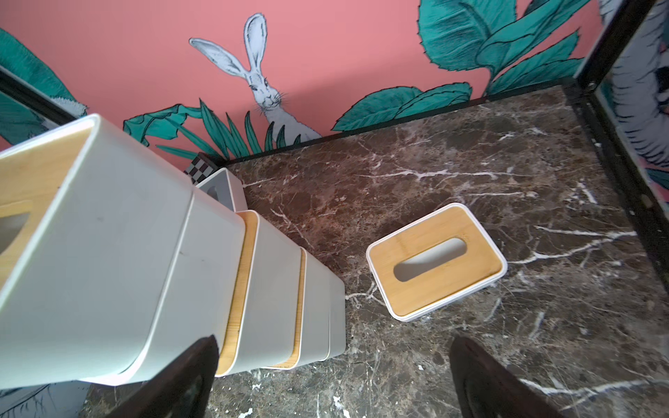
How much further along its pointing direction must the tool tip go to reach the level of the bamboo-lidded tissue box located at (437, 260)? 9.6 inches.
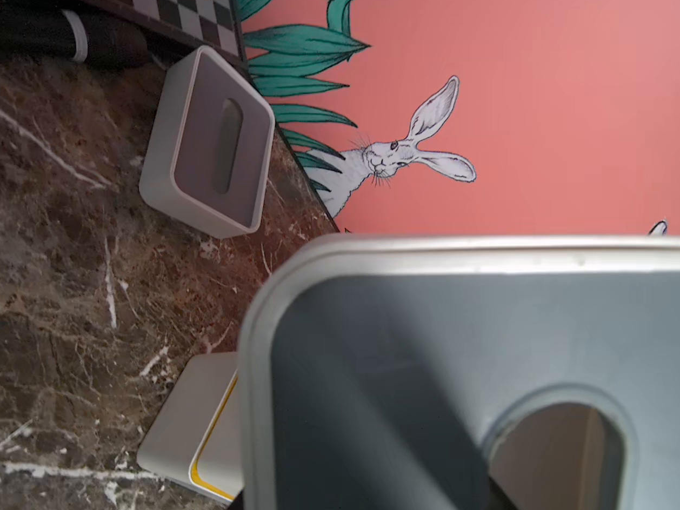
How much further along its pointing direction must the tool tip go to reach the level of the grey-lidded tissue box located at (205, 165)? 14.2 inches.
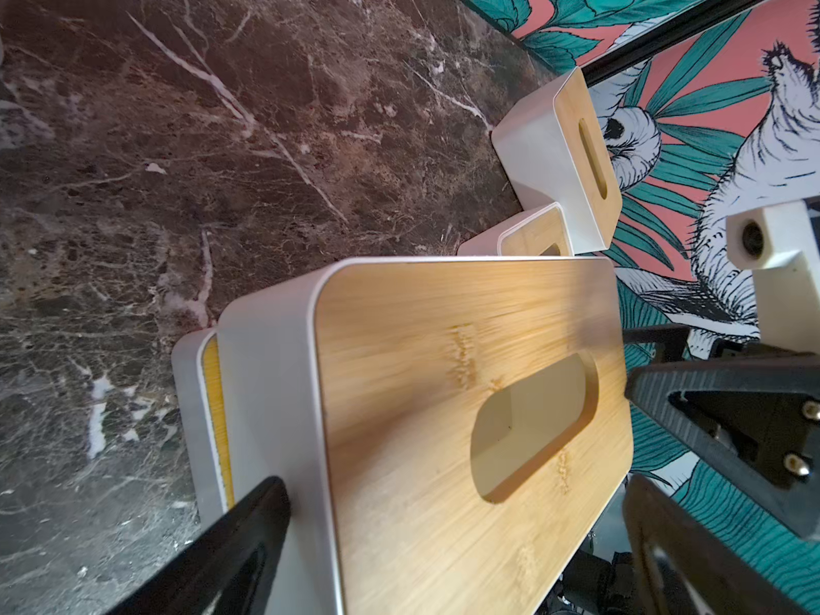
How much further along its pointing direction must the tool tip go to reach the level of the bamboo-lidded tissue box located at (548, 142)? 15.7 inches.
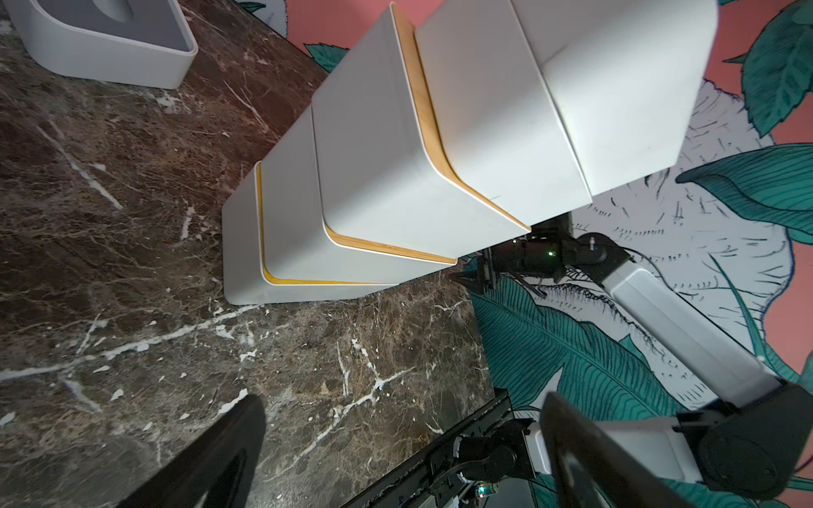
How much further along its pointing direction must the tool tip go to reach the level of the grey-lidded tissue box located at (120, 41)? 10.1 inches.
